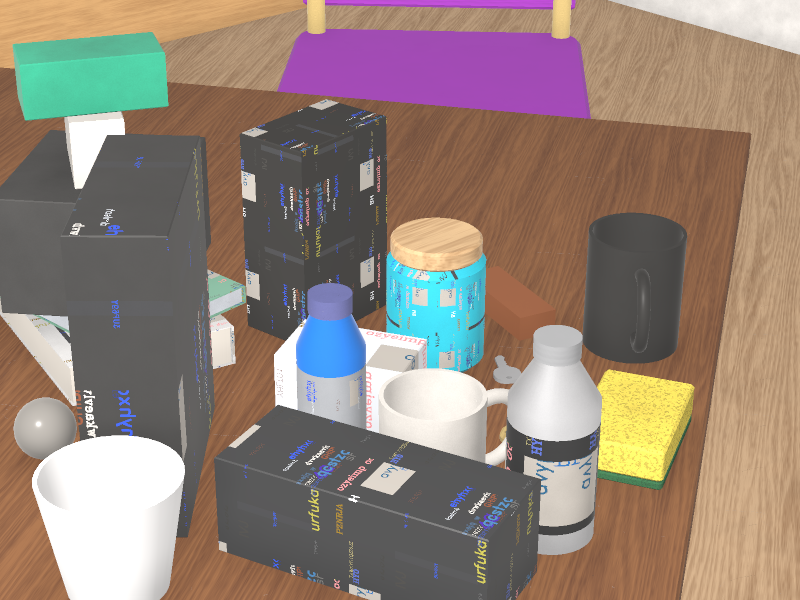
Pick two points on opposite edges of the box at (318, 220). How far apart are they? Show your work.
Actual size ≈ 11.8 cm
Edge pixels: (243, 220), (386, 220)
Apparent size = 386 − 243 = 143 px
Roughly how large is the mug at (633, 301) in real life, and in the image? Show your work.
Actual size ≈ 11.9 cm
Edge pixels: (629, 362), (639, 213)
Apparent size = √((639 − 629)² + (362 − 213)²) = 149 px
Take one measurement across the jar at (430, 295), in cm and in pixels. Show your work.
Actual size ≈ 7.3 cm
Edge pixels: (387, 295), (484, 295)
Apparent size = 484 − 387 = 97 px
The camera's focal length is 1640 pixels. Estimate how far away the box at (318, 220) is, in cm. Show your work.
Distance = focal length × actual size ÷ apparent size = 1640 × 11.8 ÷ 143 = 135.3 cm
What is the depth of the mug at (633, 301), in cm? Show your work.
Distance = focal length × actual size ÷ apparent size = 1640 × 11.9 ÷ 149 = 131.0 cm
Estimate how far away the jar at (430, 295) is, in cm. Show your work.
Distance = focal length × actual size ÷ apparent size = 1640 × 7.3 ÷ 97 = 123.4 cm
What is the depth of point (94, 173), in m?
1.044
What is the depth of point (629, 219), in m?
1.287
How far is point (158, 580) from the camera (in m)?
0.984
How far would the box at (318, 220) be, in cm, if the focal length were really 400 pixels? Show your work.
Distance = focal length × actual size ÷ apparent size = 400 × 11.8 ÷ 143 = 33.0 cm
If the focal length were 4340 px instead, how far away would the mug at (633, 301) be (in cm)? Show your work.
Distance = focal length × actual size ÷ apparent size = 4340 × 11.9 ÷ 149 = 346.6 cm
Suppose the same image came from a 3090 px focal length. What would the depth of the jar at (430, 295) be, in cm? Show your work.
Distance = focal length × actual size ÷ apparent size = 3090 × 7.3 ÷ 97 = 232.5 cm
